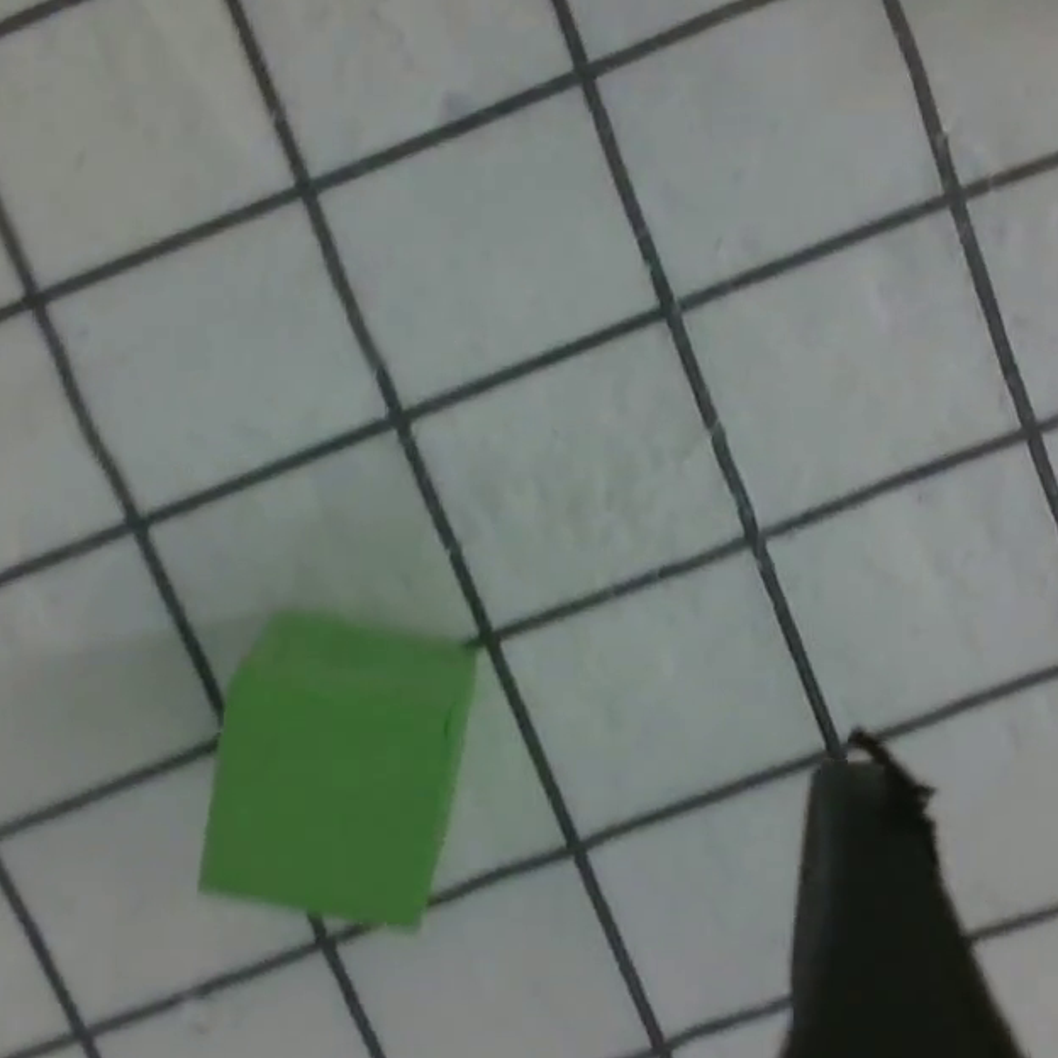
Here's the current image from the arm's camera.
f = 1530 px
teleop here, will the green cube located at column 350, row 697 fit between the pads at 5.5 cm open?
yes
